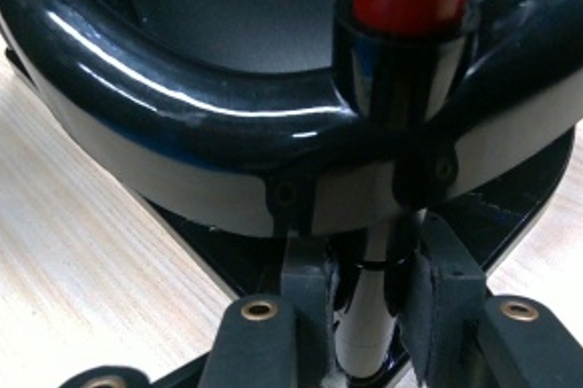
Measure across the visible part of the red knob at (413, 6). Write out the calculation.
Real span ≈ 1.1 cm
Endpoints: (354, 6), (463, 6)
Apparent span = 463 − 354 = 109 px
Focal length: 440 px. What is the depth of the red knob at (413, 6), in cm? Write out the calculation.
Distance = focal length × real span ÷ apparent span = 440 × 1.1 ÷ 109 = 4.4 cm
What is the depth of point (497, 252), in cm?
14.4
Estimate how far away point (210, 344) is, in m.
0.147
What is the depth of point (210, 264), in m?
0.153
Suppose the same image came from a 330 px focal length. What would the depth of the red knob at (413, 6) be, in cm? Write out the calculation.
Distance = focal length × real span ÷ apparent span = 330 × 1.1 ÷ 109 = 3.3 cm
